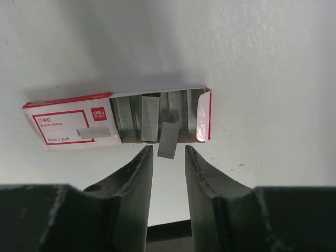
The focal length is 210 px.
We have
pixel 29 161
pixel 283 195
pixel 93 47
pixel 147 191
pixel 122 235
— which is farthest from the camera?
pixel 29 161

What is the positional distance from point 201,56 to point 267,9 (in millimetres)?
46

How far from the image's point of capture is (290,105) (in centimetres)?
14.4

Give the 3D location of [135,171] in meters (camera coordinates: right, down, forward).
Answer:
(-0.016, 0.021, 0.095)

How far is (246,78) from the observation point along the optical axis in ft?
0.454

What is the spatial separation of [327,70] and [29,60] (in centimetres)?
20.3

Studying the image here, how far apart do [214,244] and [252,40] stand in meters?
0.117

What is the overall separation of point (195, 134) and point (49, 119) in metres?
0.110

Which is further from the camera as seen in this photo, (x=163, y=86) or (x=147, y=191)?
(x=163, y=86)

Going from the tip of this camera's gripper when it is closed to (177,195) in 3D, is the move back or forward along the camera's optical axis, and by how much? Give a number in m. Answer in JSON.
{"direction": "forward", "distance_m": 0.044}

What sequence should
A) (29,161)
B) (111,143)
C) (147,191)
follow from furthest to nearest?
(29,161) → (111,143) → (147,191)

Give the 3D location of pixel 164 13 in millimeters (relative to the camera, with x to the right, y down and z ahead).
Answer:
(-4, -69, 124)

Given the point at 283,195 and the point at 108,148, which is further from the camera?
the point at 108,148

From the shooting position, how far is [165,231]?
220 millimetres

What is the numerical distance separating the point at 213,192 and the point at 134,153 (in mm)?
115

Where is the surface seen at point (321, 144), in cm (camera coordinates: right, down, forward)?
(11.6, 1.3, 15.7)

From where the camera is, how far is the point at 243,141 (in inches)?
6.35

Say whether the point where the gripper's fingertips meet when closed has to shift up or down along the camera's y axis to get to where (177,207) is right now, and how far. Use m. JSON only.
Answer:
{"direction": "down", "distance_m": 0.062}

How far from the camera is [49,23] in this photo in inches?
5.20

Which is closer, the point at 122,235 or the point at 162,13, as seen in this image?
the point at 122,235

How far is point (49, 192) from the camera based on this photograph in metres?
0.034

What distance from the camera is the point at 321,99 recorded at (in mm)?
141

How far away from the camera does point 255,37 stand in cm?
12.6

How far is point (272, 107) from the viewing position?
14.6cm

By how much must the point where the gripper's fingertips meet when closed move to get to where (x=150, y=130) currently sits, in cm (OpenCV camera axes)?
(-1.4, -1.5, 0.3)

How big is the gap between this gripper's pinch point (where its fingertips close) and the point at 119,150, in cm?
4.9
